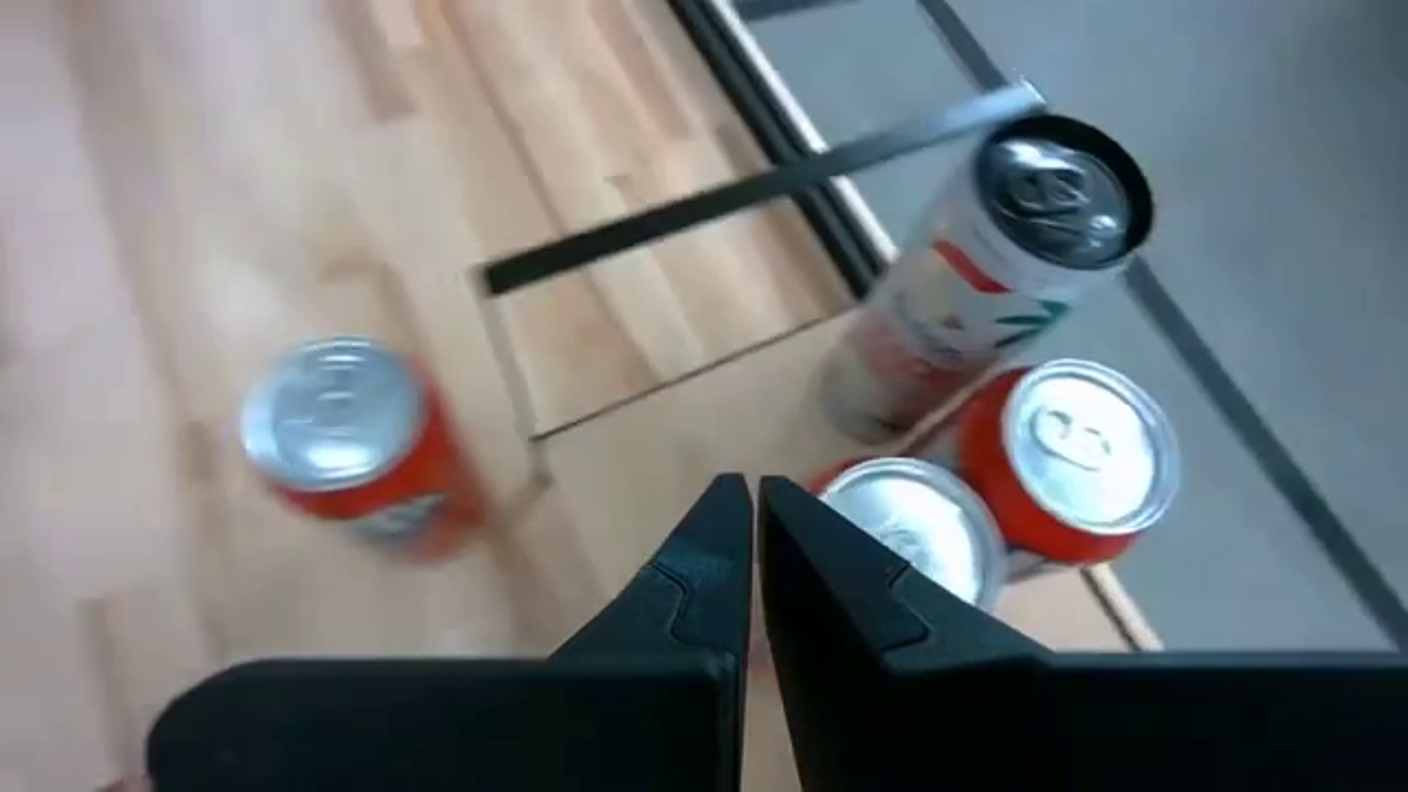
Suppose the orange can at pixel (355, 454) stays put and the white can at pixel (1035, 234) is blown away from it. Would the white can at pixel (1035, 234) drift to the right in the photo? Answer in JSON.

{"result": "yes"}

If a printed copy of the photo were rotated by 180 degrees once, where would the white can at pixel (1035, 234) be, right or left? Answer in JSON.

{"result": "left"}

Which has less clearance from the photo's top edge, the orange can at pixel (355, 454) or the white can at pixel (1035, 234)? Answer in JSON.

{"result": "the white can"}

